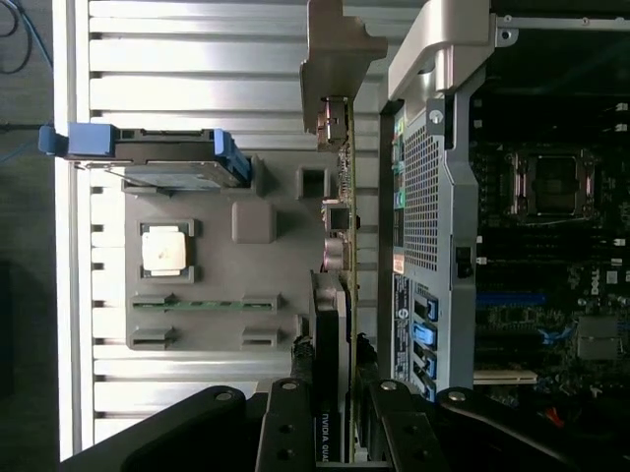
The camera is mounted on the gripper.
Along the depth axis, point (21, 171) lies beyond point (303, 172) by 850 millimeters.
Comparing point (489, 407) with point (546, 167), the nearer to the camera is point (489, 407).
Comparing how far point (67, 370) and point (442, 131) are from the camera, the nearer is point (442, 131).
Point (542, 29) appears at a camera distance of 246 millimeters.
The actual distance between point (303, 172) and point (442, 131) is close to 146 millimeters.
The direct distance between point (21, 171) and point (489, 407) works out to 1509 millimeters.
